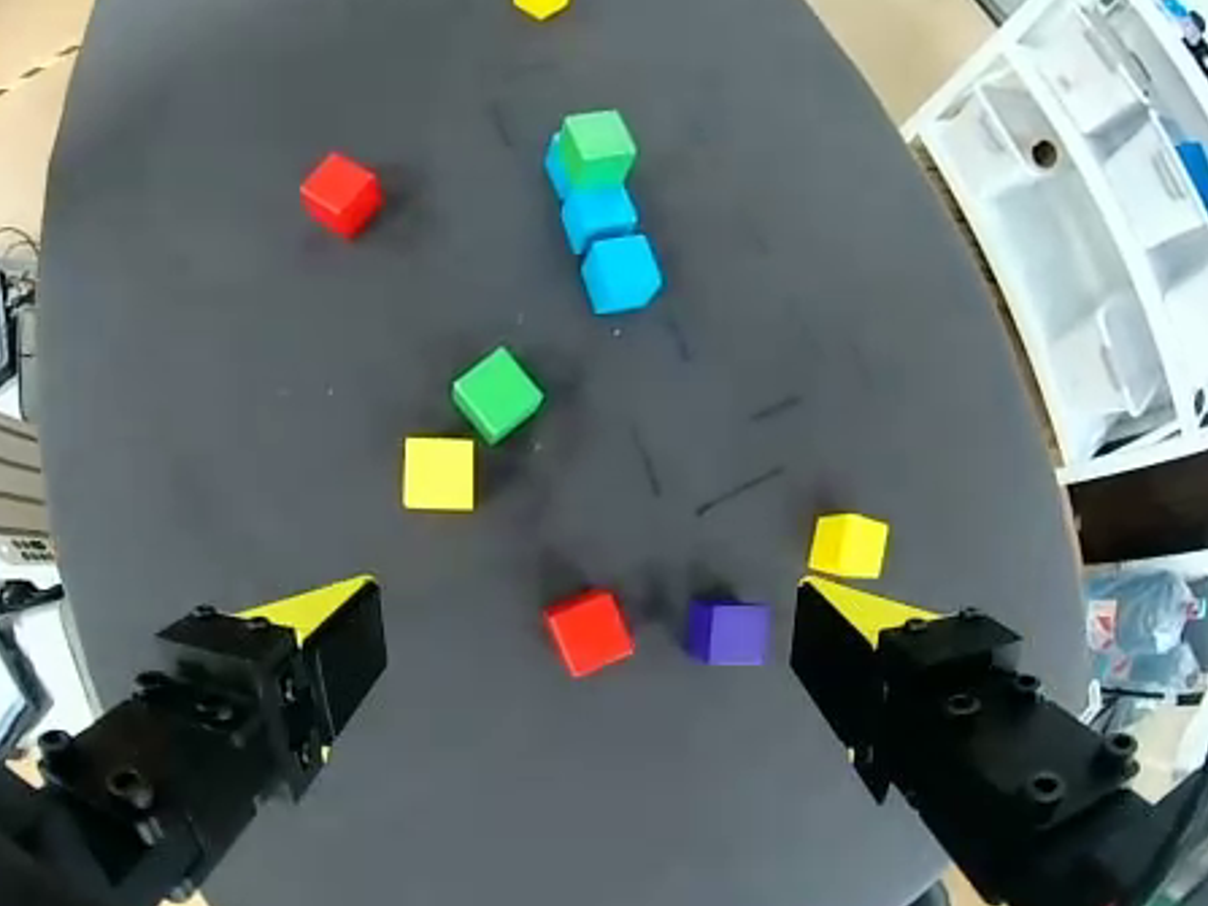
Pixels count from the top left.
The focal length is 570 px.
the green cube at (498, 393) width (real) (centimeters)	3.3
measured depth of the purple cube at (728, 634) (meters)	0.249
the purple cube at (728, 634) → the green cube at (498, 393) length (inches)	6.1
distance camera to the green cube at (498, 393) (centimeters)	25.3
